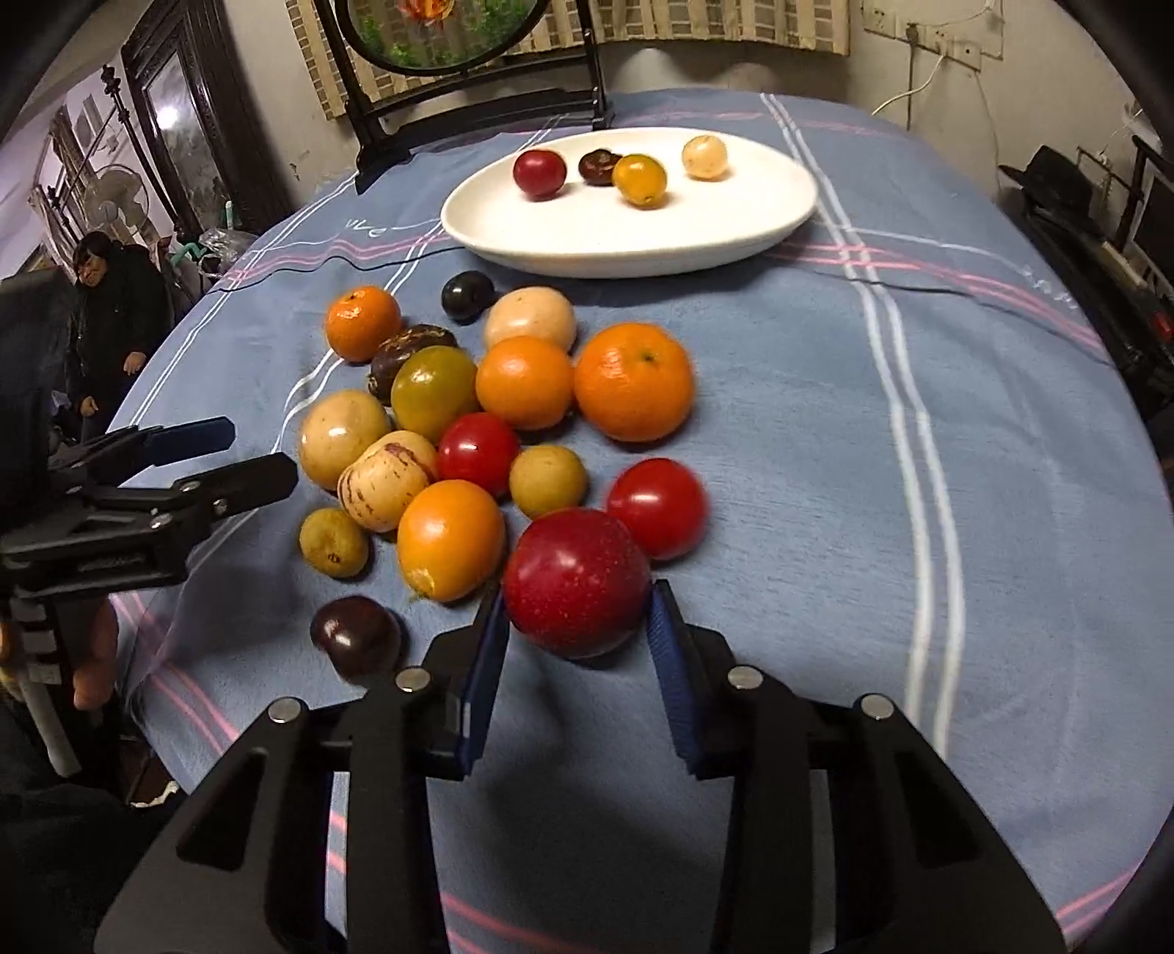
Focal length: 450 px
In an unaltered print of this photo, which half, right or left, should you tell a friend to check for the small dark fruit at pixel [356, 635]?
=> left
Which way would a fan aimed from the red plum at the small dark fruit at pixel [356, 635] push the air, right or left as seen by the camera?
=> left
